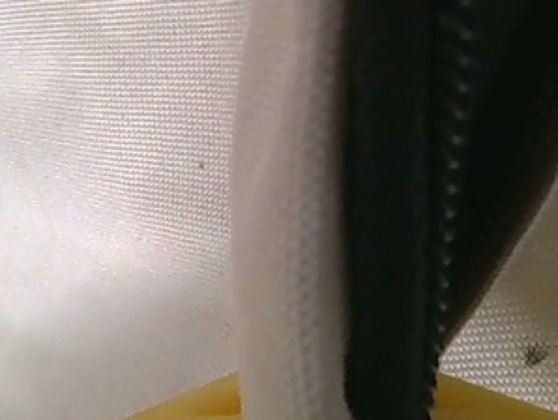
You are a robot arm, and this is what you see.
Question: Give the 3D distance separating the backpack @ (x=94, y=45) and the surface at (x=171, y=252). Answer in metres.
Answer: 0.043 m

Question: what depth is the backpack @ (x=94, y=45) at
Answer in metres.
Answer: 0.140 m

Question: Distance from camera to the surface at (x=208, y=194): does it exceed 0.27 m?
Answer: no

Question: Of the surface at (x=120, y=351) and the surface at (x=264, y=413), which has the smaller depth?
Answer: the surface at (x=264, y=413)

